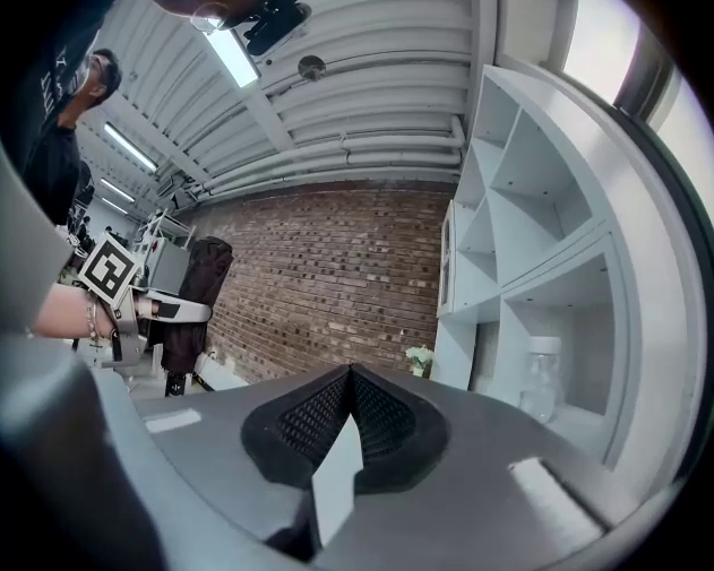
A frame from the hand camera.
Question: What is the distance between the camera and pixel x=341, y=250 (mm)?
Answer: 1385mm

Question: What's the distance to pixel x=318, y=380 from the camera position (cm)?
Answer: 9cm

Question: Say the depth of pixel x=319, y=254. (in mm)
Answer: 1419mm

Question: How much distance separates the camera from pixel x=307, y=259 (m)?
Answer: 1.44m

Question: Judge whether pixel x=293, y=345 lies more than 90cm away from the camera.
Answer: Yes

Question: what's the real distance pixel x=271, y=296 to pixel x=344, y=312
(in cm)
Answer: 70cm

